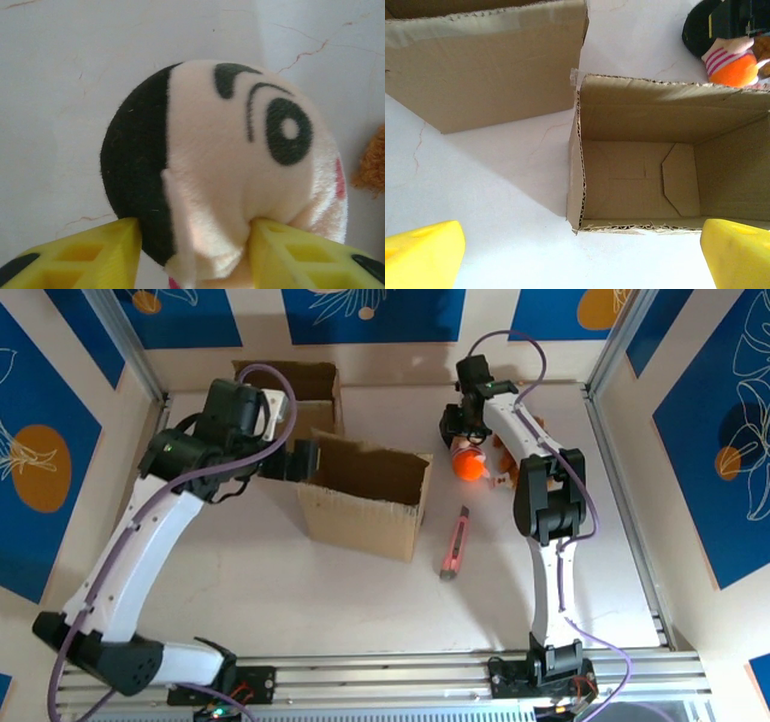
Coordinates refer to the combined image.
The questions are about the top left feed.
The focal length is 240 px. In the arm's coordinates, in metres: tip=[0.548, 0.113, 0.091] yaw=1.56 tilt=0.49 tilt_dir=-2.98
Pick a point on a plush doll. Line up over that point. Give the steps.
Plush doll: pixel (240, 156)
Where the gripper would land: (194, 228)
Error right in the image: about 0.017 m
Error up in the image: about 0.029 m
Image right, in the arm's axes = (cos(yaw), sin(yaw)) = (cos(1.56), sin(1.56)) = (0.011, 1.000)
Image up, in the arm's axes = (-sin(yaw), cos(yaw)) = (-1.000, 0.011)
Move = error right * image right + error up * image up = 0.017 * (0.011, 1.000) + 0.029 * (-1.000, 0.011) = (-0.029, 0.017) m
Target = tip + move = (0.548, 0.113) + (-0.029, 0.017) = (0.519, 0.130) m
Distance to move = sqrt((-0.029)^2 + 0.017^2) = 0.034 m
Lined up before moving (within 0.02 m)? 0.034 >= 0.02, so no
